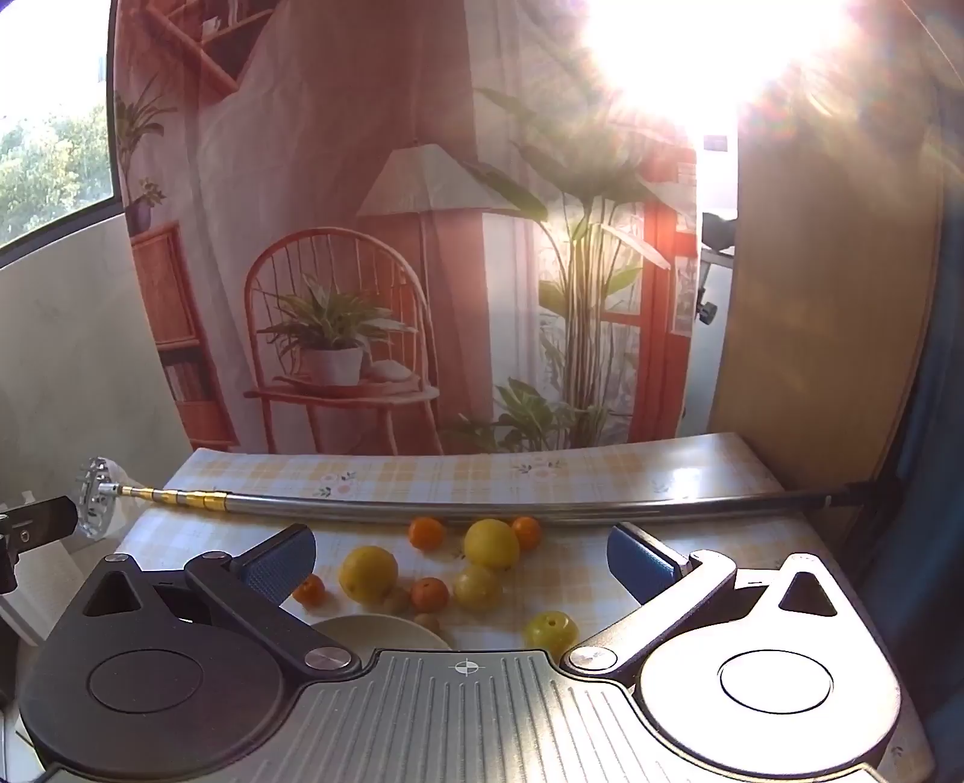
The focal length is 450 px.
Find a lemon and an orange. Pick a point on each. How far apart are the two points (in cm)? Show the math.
Lemon: at (490, 545), depth ≈ 42.9 cm
Orange: at (429, 594), depth ≈ 40.7 cm
Offset in the image plane ≈ 7.2 cm
Depth offset = 42.9 - 40.7 = 2.2 cm
Straight-line distance = √(offset in the image plane² + depth offset²) = √(7.2² + 2.2²) = 7.5 cm
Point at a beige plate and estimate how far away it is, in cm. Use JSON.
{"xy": [359, 632], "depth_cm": 38.1}
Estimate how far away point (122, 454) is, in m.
1.13
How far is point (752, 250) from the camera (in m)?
0.51
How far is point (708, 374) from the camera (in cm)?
85.0
